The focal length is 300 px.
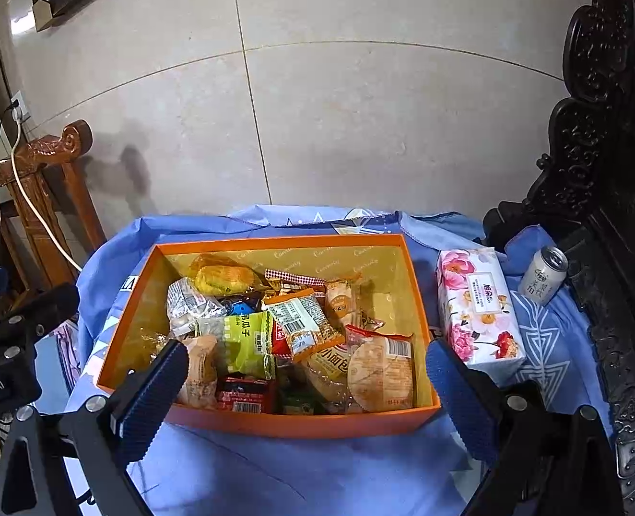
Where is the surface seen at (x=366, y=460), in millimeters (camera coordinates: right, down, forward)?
(56, 226, 273)

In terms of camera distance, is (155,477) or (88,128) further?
(88,128)

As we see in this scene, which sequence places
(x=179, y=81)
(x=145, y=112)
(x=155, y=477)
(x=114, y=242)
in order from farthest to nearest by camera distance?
(x=114, y=242)
(x=145, y=112)
(x=179, y=81)
(x=155, y=477)

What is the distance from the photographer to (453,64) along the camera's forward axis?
320mm

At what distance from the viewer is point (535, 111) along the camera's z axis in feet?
1.09

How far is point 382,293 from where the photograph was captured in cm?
43.4

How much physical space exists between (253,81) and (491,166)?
408 mm

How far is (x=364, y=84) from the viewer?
1.213ft

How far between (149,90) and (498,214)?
62.3 centimetres

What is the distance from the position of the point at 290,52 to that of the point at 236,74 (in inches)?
3.58

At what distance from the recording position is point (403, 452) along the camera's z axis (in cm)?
27.4

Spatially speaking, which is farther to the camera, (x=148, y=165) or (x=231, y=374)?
(x=148, y=165)

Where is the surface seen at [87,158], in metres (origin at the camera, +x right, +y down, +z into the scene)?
(-0.539, -0.234, 0.510)

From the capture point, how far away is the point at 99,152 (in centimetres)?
49.6

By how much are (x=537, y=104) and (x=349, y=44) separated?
30.8 cm

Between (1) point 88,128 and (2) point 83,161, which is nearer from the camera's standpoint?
(1) point 88,128

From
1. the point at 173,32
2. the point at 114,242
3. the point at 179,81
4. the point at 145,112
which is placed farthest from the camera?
the point at 114,242

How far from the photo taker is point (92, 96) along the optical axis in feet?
1.30

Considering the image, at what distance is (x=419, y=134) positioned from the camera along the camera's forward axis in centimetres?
41.1

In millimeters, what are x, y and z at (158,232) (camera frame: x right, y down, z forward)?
(-328, -53, 550)

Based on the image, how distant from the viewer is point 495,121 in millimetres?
366

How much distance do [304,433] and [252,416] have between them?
77 millimetres

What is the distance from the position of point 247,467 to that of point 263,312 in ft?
0.63
